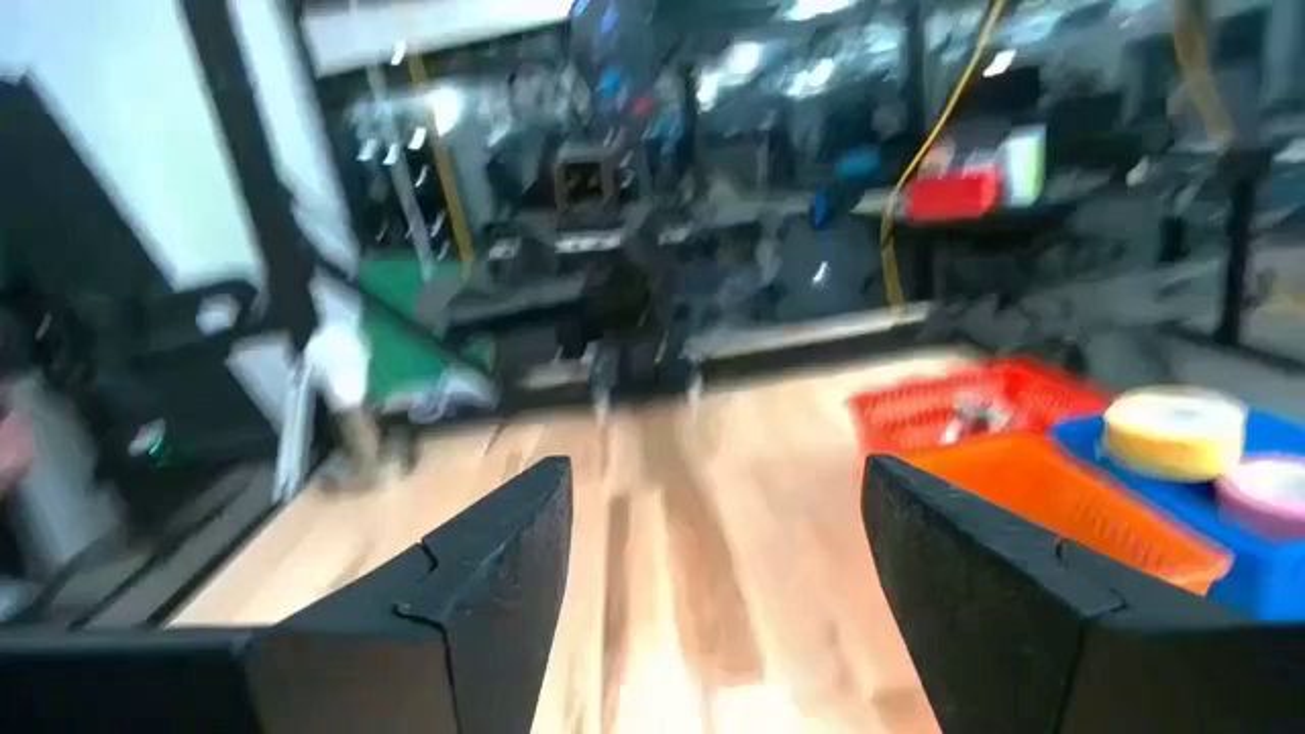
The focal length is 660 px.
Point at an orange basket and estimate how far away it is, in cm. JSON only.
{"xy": [1012, 467], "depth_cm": 42.5}
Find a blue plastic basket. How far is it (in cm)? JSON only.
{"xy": [1261, 588], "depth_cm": 29.8}
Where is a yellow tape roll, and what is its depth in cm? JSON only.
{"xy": [1175, 427], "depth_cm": 36.6}
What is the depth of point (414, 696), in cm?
5.4
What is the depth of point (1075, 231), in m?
3.932
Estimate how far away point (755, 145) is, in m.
3.489
